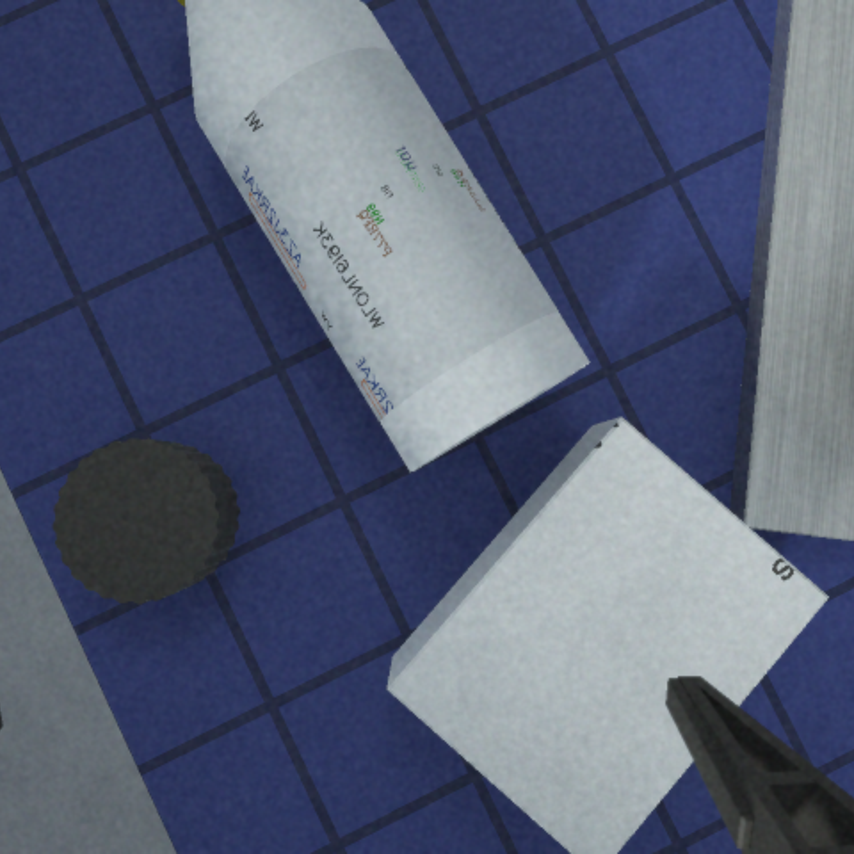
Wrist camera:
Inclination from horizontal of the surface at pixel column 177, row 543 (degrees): 0
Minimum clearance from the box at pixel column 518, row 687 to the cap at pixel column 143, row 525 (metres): 0.06
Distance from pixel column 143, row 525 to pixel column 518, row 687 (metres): 0.10
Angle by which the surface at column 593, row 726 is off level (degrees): 0
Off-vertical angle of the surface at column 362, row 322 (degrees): 47
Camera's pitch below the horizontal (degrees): 87
